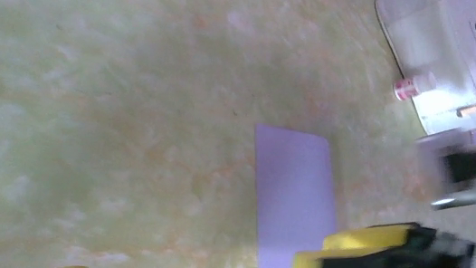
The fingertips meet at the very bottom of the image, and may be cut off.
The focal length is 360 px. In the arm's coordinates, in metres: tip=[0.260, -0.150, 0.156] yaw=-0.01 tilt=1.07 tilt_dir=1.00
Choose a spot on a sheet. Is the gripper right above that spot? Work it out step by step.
Sheet: at (290, 234)
Spot straight below the gripper: (83, 265)
Offset right in the image ≈ 0.170 m
Offset up in the image ≈ 0.031 m
Image right, in the arm's axes = (cos(yaw), sin(yaw)) = (cos(-0.01), sin(-0.01)) = (1.000, -0.010)
Image up, in the arm's axes = (-sin(yaw), cos(yaw)) = (0.010, 1.000)
Move = offset right · image right + offset up · image up = 0.170 · (1.000, -0.010) + 0.031 · (0.010, 1.000) = (0.170, 0.029) m
New position = tip + move = (0.260, -0.150) + (0.170, 0.029) = (0.430, -0.121) m
Length of the move = √(0.170² + 0.029²) = 0.172 m
Lined up (within 0.02 m)? 0.172 ≥ 0.02, so no
